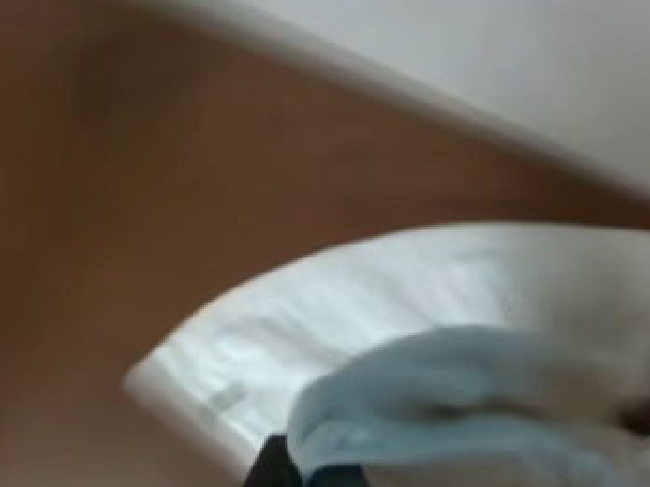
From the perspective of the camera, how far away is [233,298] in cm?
54.8

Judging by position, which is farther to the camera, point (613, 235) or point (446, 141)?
point (446, 141)

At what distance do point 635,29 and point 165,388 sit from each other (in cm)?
46.3

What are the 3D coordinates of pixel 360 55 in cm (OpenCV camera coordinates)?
(3.5, -18.5, 60.4)

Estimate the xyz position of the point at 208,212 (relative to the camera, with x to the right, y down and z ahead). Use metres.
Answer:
(-0.112, -0.030, 0.582)

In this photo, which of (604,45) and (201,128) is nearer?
(604,45)

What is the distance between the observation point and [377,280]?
0.557m

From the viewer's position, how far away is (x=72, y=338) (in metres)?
0.531

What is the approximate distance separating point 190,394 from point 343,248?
0.191 meters

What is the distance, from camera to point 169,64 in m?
0.650

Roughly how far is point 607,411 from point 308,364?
0.254m

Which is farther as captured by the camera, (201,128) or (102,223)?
(201,128)

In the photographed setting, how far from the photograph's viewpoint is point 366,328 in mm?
537

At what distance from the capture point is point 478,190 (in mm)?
597

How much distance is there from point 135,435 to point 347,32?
41.2cm

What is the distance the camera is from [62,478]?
484 mm

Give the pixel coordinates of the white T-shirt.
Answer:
(465, 390)

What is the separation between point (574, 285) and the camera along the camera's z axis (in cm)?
54.9
